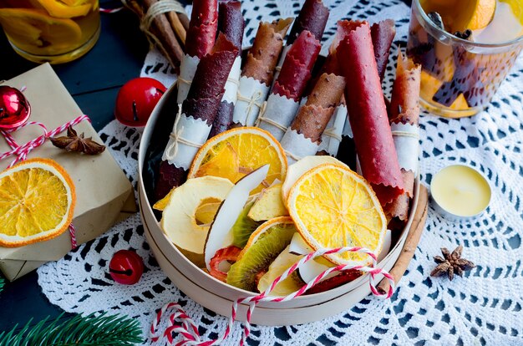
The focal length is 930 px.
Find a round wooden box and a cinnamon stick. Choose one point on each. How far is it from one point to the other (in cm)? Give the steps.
Round wooden box: at (218, 288), depth ≈ 53.6 cm
Cinnamon stick: at (409, 241), depth ≈ 60.9 cm
Offset across the image ≈ 12.4 cm
Depth offset = 60.9 - 53.6 = 7.3 cm
Straight-line distance = √(offset across the image² + depth offset²) = √(12.4² + 7.3²) = 14.4 cm
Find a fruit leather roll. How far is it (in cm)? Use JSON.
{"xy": [369, 114], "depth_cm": 56.3}
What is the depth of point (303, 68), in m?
0.591
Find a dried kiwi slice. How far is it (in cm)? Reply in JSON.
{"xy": [261, 252], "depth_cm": 54.1}
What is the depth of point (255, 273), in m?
0.546
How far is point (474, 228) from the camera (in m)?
0.633
